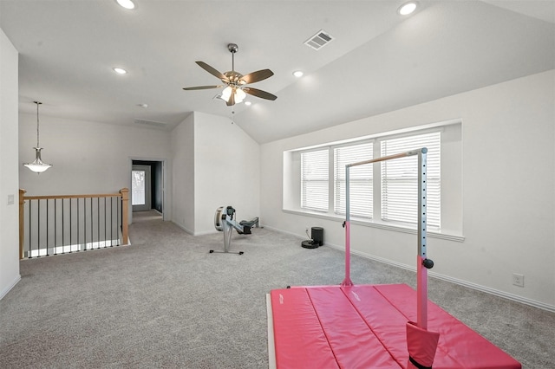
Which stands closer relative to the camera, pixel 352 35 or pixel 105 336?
pixel 105 336

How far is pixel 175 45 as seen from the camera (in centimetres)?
295

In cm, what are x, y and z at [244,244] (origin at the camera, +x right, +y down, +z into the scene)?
(-71, 131, 493)

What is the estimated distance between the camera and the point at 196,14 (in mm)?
2410

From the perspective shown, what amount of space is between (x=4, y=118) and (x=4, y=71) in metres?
0.57

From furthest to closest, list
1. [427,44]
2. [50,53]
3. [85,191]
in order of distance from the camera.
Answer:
[85,191] > [50,53] > [427,44]

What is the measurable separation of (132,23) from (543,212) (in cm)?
497

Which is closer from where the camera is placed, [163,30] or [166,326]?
[166,326]

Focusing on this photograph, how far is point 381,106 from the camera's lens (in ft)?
12.2

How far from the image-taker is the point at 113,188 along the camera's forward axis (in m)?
7.16

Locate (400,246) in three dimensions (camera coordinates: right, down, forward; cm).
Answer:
(198, 100, 366)

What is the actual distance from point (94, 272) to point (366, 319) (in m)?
3.80

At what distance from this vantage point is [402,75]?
3086mm

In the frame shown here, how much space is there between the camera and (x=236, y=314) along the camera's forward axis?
2.30m

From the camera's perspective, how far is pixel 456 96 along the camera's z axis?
9.91 ft

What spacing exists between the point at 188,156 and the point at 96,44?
132 inches

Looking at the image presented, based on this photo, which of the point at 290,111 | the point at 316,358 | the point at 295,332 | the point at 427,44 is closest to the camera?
the point at 316,358

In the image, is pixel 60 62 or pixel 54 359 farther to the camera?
pixel 60 62

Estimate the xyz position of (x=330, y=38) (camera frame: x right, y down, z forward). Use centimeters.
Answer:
(65, -177, 274)

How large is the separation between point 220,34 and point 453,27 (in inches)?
100.0

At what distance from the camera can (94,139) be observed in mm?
6844

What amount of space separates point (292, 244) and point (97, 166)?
641 cm

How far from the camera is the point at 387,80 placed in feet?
10.6
